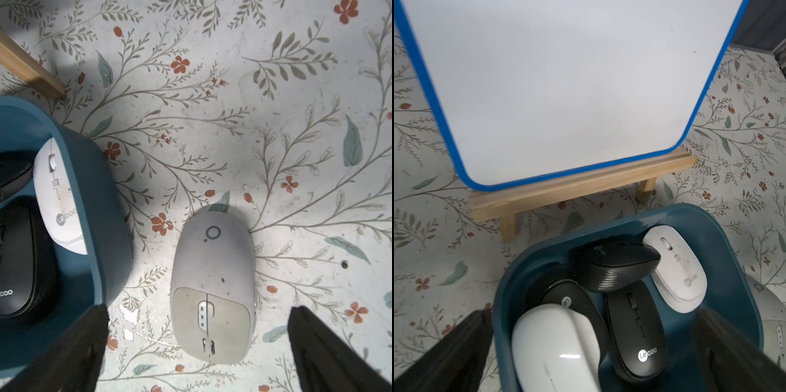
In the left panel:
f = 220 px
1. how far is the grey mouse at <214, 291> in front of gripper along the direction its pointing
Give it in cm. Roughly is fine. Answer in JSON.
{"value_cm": 4}
